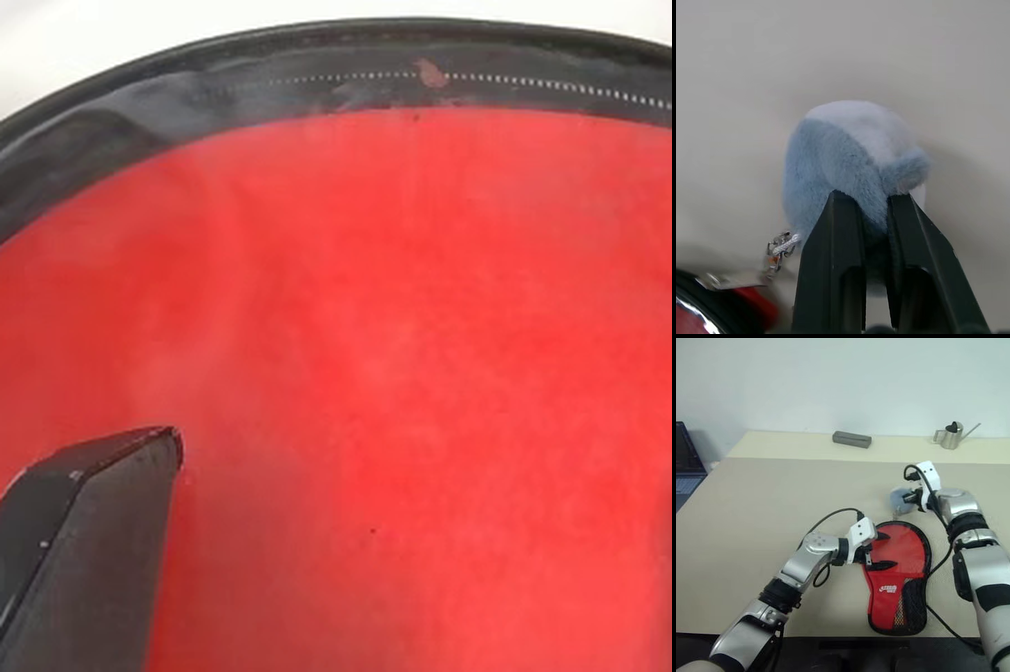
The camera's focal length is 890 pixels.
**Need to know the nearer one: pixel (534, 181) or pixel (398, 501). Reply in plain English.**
Pixel (398, 501) is closer to the camera.

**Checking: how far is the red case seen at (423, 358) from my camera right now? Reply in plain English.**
That's 116 mm.

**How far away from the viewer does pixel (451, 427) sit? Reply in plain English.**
It's roughly 109 mm from the lens.

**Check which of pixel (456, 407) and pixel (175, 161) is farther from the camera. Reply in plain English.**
Pixel (175, 161) is further away.

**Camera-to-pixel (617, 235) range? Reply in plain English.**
About 124 mm.

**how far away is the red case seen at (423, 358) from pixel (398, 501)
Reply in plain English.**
approx 21 mm

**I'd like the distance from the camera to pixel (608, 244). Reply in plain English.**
It's about 123 mm away.

